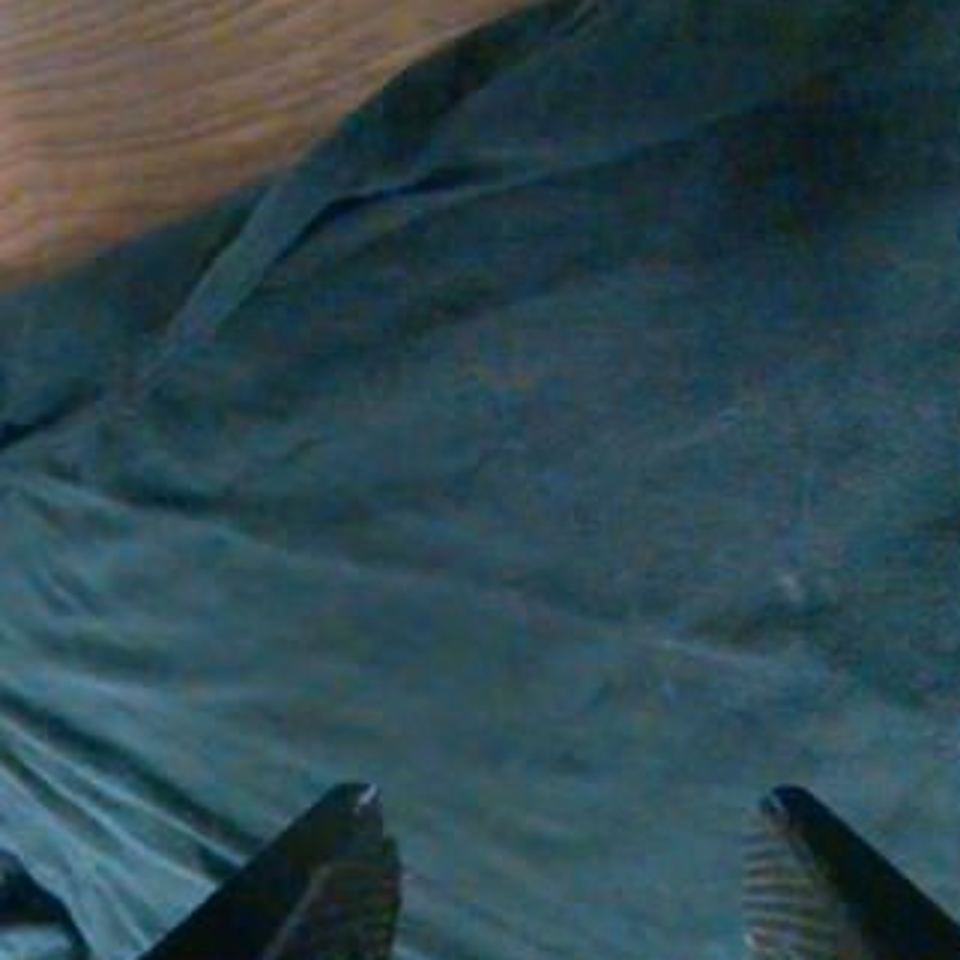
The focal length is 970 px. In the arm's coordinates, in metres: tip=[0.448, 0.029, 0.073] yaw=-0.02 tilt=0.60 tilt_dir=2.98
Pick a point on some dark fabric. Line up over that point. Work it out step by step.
Dark fabric: pixel (797, 396)
Where the gripper would land: (844, 557)
Error right in the picture ≈ -0.011 m
Error up in the picture ≈ 0.026 m
Picture right, in the arm's axes = (cos(yaw), sin(yaw)) = (cos(-0.02), sin(-0.02)) = (1.000, -0.020)
Picture up, in the arm's axes = (-sin(yaw), cos(yaw)) = (0.020, 1.000)
Move = error right × picture right + error up × picture up = -0.011 × (1.000, -0.020) + 0.026 × (0.020, 1.000) = (-0.010, 0.026) m
Target = tip + move = (0.448, 0.029) + (-0.010, 0.026) = (0.438, 0.055) m
Length of the move = √((-0.010)² + 0.026²) = 0.028 m
Lined up already (within 0.02 m)? 0.028 ≥ 0.02, so no
